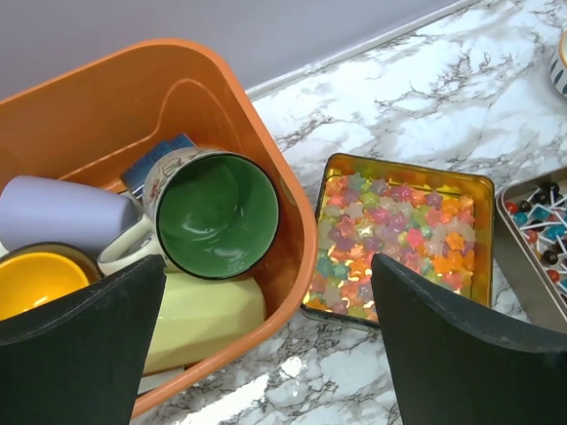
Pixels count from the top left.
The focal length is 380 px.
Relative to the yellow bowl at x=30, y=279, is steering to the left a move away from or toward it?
Toward.

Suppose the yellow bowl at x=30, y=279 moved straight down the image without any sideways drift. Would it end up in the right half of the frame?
No.

